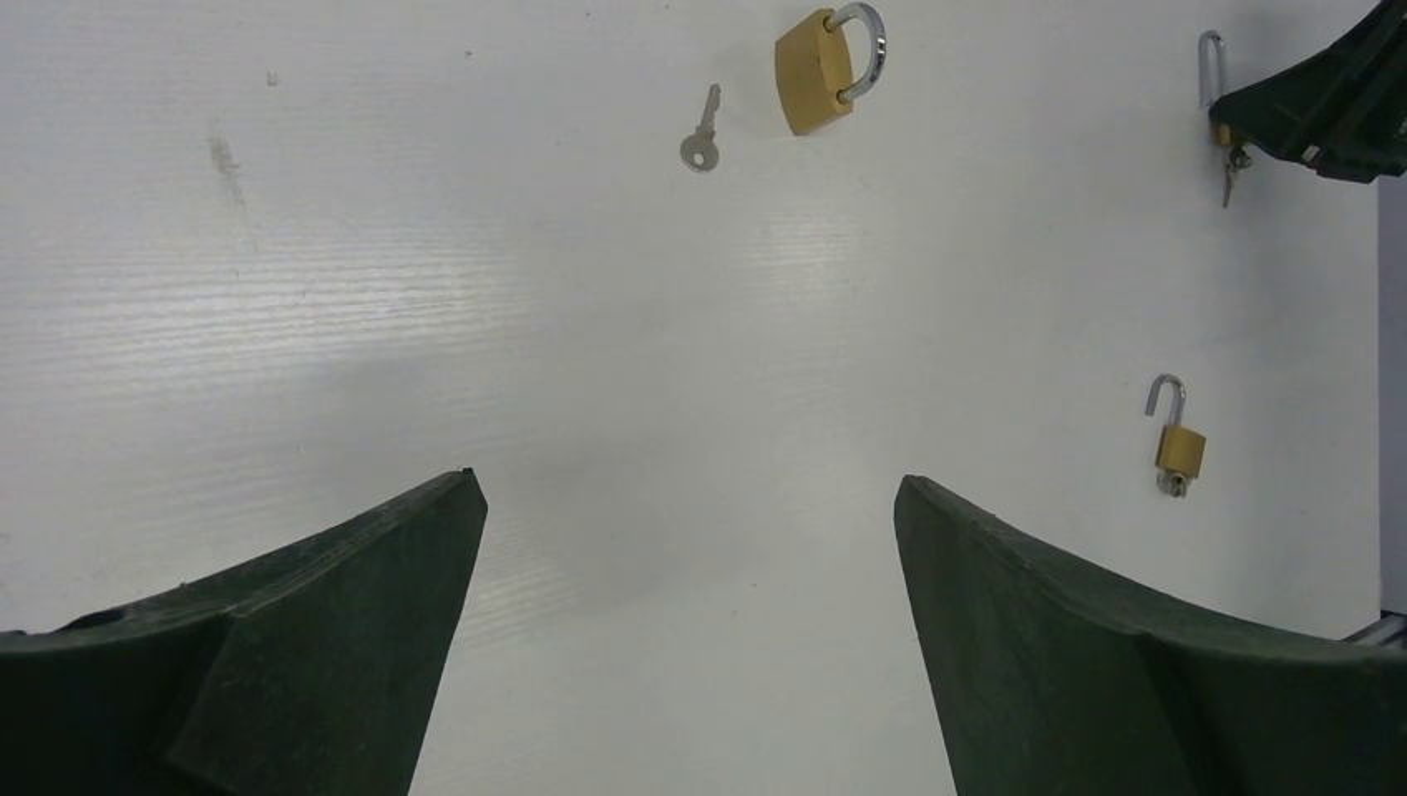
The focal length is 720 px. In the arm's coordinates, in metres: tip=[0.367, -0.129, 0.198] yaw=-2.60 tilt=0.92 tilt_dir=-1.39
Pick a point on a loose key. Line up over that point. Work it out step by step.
Loose key: at (702, 133)
Spot straight below the gripper: (530, 425)
Error right in the image ≈ 0.083 m
Error up in the image ≈ 0.140 m
Image right, in the arm's axes = (cos(yaw), sin(yaw)) = (cos(-2.60), sin(-2.60)) = (-0.857, -0.516)
Image up, in the arm's axes = (-sin(yaw), cos(yaw)) = (0.516, -0.857)
Move = error right · image right + error up · image up = 0.083 · (-0.857, -0.516) + 0.140 · (0.516, -0.857) = (0.001, -0.163) m
Goal = tip + move = (0.367, -0.129) + (0.001, -0.163) = (0.368, -0.292) m
Distance to move = √(0.001² + (-0.163)²) = 0.163 m
Lined up already (within 0.02 m)? 0.163 ≥ 0.02, so no
